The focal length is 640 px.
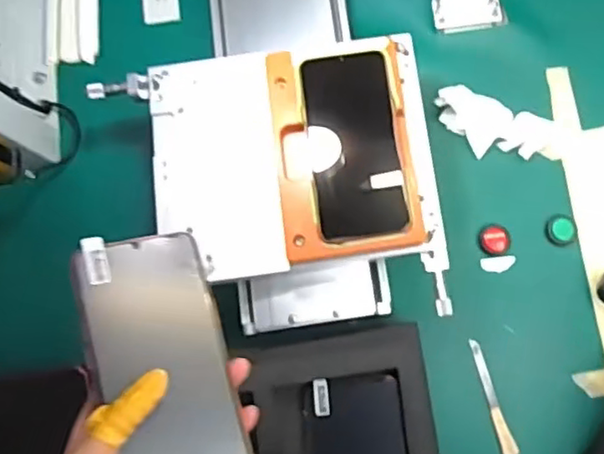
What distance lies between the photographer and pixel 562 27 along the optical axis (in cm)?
74.8

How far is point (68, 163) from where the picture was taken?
2.316 ft

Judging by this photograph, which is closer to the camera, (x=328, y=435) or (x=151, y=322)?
(x=151, y=322)

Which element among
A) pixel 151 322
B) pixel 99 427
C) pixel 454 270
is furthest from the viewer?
pixel 454 270

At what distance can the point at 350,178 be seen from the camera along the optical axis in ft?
2.712

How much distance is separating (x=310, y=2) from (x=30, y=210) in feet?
1.173

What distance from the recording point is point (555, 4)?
0.738 meters

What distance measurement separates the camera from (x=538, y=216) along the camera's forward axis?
0.624 m

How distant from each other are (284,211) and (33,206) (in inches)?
12.27

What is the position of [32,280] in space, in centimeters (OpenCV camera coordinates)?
(-27.9, 5.5, 71.5)

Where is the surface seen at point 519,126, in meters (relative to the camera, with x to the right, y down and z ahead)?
(0.224, -0.103, 0.629)

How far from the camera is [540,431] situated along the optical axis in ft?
1.929

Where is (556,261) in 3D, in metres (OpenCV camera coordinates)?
(0.257, 0.035, 0.615)

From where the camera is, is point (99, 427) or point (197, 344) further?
point (197, 344)

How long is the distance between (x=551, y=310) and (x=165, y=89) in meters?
0.421

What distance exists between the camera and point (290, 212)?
1.713ft

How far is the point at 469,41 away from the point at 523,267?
9.88 inches

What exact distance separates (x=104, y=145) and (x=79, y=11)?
0.144 m

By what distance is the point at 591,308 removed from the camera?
60.3 centimetres

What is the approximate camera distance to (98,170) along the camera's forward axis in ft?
2.382

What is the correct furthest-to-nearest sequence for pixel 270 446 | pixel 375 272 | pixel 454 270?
pixel 454 270, pixel 375 272, pixel 270 446

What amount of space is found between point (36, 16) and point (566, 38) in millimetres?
616
